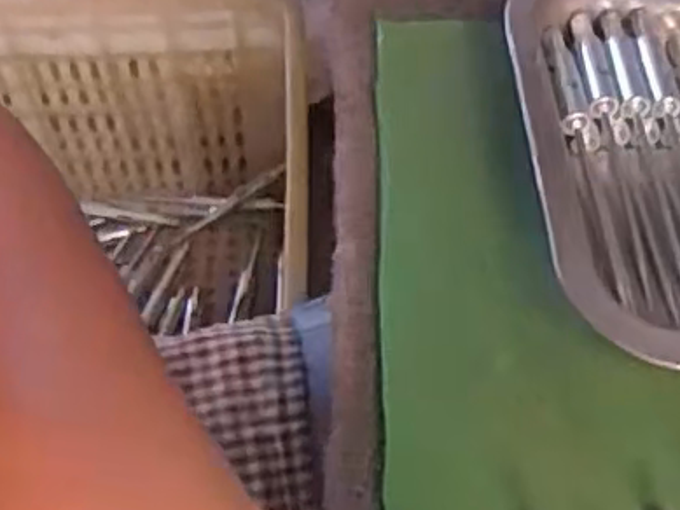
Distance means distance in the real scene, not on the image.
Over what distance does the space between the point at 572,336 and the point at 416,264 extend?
0.061 m

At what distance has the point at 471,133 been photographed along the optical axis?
1.227ft

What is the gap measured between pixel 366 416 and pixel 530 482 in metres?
0.060

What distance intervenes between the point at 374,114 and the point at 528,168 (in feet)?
0.244

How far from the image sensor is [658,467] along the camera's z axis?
1.011ft

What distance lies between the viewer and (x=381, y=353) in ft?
1.116

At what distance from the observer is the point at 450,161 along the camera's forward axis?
14.58 inches

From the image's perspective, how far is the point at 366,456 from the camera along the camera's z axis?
328 mm

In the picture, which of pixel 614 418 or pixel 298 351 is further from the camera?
pixel 298 351

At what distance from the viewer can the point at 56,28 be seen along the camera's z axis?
2.905 feet

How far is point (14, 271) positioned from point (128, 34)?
64.2 centimetres

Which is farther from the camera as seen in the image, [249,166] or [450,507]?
[249,166]

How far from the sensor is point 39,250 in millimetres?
291

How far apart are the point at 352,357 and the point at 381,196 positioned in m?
0.065

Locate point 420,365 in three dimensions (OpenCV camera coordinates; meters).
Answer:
(0.027, 0.037, 0.334)

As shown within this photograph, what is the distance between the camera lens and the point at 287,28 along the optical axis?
895mm

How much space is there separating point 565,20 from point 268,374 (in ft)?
0.717

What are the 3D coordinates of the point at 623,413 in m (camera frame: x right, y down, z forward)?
(0.090, 0.051, 0.315)

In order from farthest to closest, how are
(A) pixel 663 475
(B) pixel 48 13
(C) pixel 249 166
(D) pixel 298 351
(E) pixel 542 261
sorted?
(C) pixel 249 166, (B) pixel 48 13, (D) pixel 298 351, (E) pixel 542 261, (A) pixel 663 475

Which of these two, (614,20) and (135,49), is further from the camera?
(135,49)

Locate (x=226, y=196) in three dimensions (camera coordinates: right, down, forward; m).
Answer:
(-0.122, -0.063, 1.069)

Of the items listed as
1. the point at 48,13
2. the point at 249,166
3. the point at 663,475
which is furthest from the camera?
the point at 249,166

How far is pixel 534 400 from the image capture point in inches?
12.55
